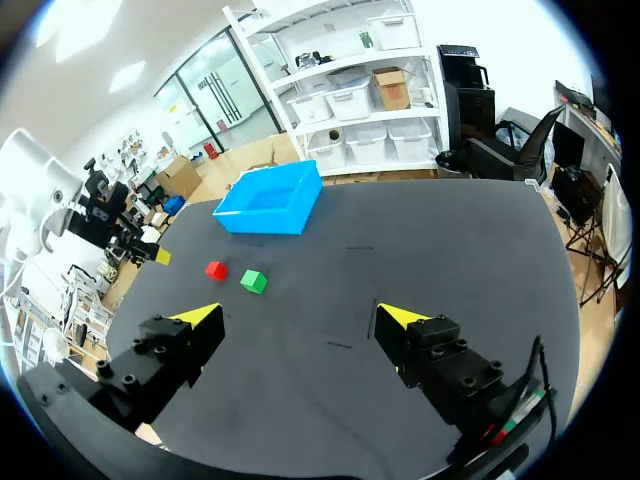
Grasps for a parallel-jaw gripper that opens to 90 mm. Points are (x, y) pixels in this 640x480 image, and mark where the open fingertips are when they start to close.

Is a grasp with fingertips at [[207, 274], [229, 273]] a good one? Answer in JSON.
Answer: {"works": true}

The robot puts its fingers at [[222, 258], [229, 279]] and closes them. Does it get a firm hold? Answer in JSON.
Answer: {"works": false, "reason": "slips"}

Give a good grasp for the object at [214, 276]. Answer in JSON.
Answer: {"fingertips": [[210, 283], [227, 262]]}

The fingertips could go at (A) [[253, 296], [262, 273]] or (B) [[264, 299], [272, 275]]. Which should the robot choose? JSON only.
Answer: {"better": "A", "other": "slips"}

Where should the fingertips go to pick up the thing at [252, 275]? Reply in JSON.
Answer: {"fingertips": [[251, 304], [265, 265]]}

